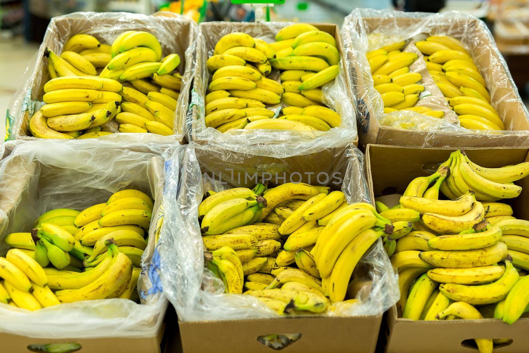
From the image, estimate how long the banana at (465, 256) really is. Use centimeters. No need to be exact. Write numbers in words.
fifteen centimetres
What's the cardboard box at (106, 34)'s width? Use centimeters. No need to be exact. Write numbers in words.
thirty-nine centimetres
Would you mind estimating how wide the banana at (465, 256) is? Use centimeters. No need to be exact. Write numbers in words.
three centimetres
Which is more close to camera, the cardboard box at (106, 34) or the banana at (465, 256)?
the banana
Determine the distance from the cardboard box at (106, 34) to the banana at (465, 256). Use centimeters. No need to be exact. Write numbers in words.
one hundred twelve centimetres
